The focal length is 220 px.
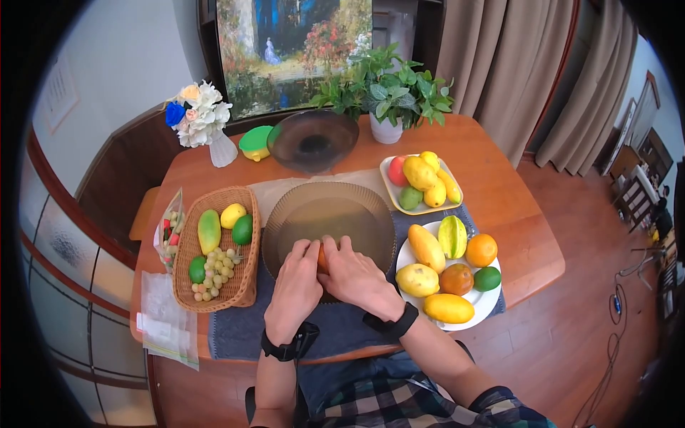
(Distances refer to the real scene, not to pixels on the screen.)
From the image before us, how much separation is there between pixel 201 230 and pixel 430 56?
3.401 ft

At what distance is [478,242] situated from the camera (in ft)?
1.371

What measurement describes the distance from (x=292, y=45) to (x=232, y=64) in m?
0.247

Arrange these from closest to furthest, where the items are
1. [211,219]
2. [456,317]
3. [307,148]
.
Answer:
[456,317] → [211,219] → [307,148]

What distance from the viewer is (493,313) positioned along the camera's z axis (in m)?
0.385

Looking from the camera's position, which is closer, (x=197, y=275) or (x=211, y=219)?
(x=197, y=275)

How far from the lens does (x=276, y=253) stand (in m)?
0.442

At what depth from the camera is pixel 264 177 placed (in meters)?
0.616

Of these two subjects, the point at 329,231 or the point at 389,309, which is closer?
the point at 389,309

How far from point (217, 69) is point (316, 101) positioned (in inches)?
19.32

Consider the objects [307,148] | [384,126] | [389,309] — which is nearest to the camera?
[389,309]

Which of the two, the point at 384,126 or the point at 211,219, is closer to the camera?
the point at 211,219

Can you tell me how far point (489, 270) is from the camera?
393 mm

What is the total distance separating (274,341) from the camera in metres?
0.257

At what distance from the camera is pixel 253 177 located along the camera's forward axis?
2.033 feet

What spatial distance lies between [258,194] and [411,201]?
15.58 inches

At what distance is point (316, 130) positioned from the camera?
0.609m

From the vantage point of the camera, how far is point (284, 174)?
61.2cm

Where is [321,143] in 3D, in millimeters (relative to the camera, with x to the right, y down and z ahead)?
(-97, -186, 576)

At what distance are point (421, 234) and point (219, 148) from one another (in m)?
0.653

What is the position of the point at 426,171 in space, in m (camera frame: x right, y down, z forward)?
(0.153, -0.088, 0.461)

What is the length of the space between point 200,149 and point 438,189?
826 mm

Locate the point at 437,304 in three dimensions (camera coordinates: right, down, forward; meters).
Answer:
(0.140, 0.163, 0.342)
